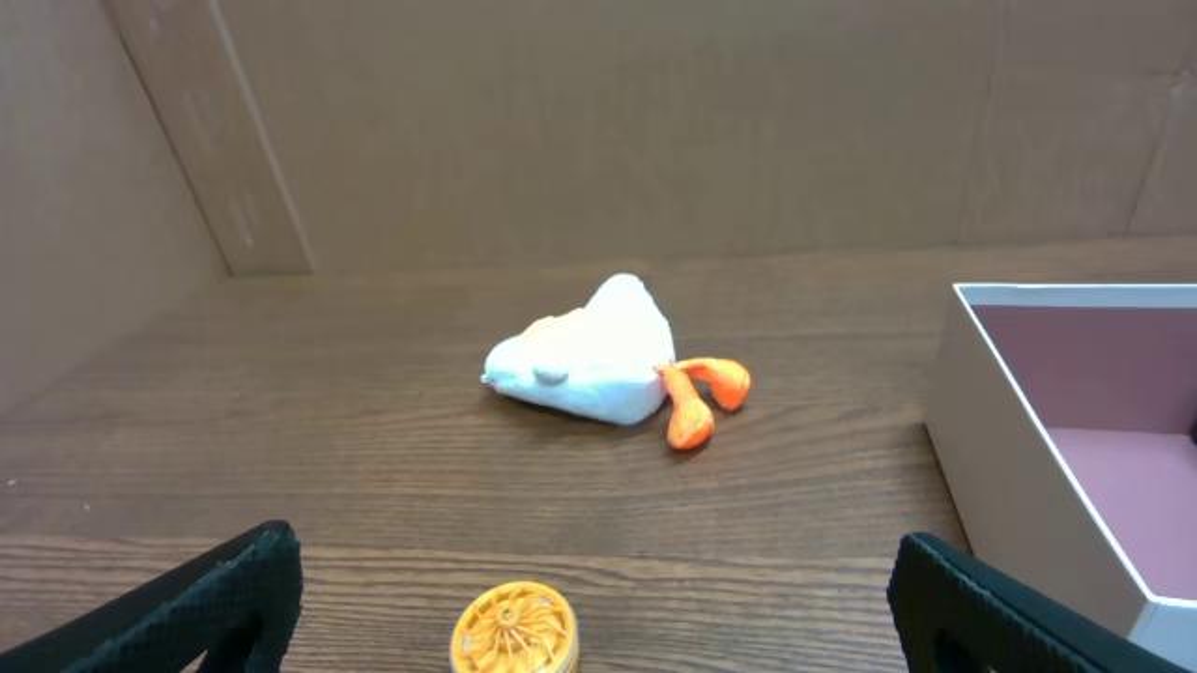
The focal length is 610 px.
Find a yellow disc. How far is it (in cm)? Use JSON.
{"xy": [517, 625], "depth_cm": 24.6}
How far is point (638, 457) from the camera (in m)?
0.361
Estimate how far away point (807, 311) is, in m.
0.491
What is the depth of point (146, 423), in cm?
44.6
